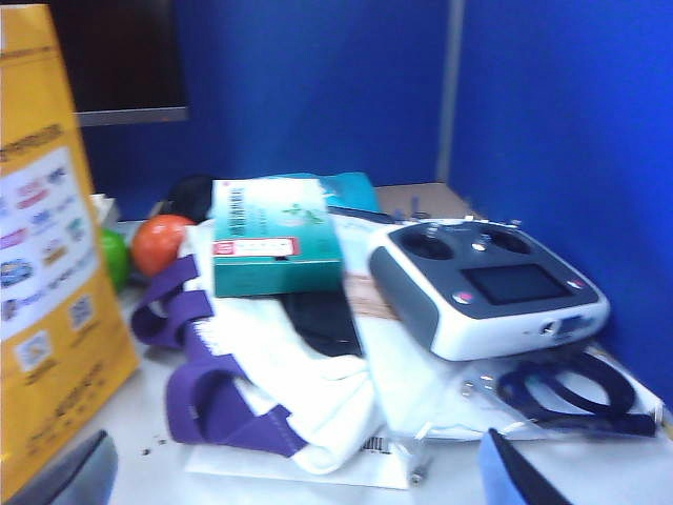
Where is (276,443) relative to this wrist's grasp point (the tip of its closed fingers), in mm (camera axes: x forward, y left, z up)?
(208, 33, -85)

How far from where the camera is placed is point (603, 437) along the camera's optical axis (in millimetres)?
336

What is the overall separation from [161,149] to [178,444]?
0.46m

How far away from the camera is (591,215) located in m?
0.41

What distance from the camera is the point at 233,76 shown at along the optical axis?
0.65 m

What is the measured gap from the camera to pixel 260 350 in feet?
1.18

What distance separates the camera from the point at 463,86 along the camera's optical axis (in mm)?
655

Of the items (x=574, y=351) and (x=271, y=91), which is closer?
(x=574, y=351)

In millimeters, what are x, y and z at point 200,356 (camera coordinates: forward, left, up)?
(350, 104, -77)

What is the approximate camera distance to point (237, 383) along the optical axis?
32.8 cm

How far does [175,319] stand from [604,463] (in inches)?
12.82

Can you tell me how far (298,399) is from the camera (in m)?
0.31

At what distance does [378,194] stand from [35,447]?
1.766 feet

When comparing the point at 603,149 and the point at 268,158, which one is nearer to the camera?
the point at 603,149

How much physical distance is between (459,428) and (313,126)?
0.50 meters

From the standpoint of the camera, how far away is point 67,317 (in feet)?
1.03

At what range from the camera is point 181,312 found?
0.38m

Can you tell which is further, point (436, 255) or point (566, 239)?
point (566, 239)

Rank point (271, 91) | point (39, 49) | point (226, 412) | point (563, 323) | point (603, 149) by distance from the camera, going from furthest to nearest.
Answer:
1. point (271, 91)
2. point (603, 149)
3. point (563, 323)
4. point (226, 412)
5. point (39, 49)

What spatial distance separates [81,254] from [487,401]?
0.966ft

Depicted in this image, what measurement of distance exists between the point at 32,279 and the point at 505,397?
12.26 inches

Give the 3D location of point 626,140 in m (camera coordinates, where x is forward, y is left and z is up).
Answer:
(0.367, -0.217, 0.084)

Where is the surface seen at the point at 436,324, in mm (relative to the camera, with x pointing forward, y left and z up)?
(336, -66, -52)

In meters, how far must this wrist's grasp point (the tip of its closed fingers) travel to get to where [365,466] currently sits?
0.24

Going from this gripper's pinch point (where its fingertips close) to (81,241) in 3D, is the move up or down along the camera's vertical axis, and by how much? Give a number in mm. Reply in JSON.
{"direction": "up", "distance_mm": 43}

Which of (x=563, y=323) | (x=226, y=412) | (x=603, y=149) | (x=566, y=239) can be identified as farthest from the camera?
(x=566, y=239)

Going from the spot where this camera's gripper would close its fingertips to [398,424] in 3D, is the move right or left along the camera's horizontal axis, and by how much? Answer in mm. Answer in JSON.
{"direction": "right", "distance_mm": 44}
